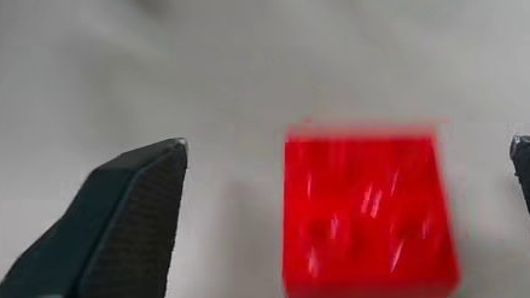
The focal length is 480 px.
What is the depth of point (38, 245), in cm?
6.2
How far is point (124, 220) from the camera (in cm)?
6.8
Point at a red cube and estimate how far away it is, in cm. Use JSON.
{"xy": [368, 253], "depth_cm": 9.2}
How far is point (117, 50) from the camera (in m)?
0.157
